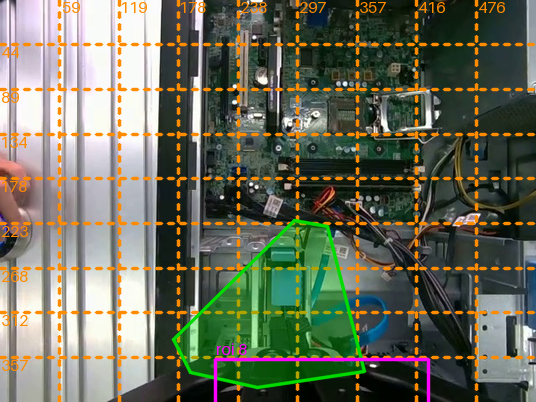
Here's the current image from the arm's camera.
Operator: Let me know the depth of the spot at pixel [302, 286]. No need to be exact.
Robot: The spot at pixel [302, 286] lies at roughly 24cm from the camera.
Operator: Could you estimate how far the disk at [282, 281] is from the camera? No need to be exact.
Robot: The disk at [282, 281] has a depth from the camera of 23cm.
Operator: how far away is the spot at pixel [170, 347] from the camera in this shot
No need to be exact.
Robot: The camera's distance to the spot at pixel [170, 347] comes out to 21cm.
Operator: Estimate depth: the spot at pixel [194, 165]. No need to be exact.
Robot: Along the camera's viewing axis, the spot at pixel [194, 165] is 22cm out.
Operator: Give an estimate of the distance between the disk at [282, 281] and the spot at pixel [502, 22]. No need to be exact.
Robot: A straight line from the disk at [282, 281] to the spot at pixel [502, 22] would be 27cm long.
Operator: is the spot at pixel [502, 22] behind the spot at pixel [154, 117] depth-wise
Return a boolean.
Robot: false
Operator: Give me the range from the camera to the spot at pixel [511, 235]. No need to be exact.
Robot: Looking through the camera, the spot at pixel [511, 235] is about 37cm away.
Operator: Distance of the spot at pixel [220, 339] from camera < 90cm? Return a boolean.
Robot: true
